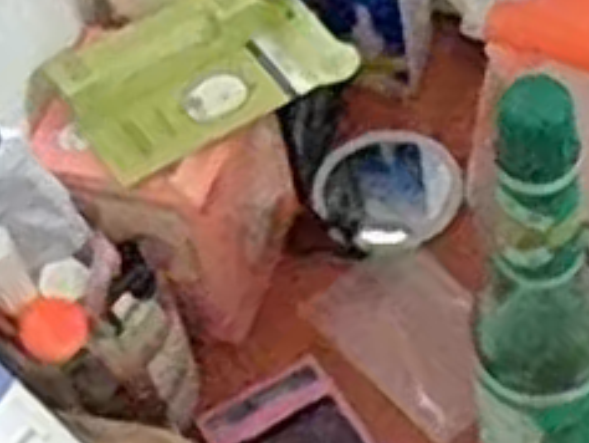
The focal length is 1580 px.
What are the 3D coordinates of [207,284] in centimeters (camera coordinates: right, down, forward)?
(-3.3, 2.4, 61.6)

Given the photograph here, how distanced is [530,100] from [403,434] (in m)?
0.238

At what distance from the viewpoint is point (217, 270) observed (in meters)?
0.613

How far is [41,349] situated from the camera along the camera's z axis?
0.568 m

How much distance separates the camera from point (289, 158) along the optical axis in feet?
2.158

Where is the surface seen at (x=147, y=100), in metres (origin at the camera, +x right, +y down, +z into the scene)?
(-0.054, -0.045, 0.604)

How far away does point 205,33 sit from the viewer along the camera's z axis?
602 millimetres

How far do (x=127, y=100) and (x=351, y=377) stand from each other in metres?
0.137

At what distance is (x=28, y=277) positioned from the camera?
579 mm

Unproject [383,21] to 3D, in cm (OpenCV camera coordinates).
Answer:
(3.9, -8.6, 68.6)

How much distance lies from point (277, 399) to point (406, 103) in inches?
6.78

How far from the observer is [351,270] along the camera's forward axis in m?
0.688

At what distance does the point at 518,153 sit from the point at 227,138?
20.3 cm

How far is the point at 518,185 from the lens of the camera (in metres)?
0.426

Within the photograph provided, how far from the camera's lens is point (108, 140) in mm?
605

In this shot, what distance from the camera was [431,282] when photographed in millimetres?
676
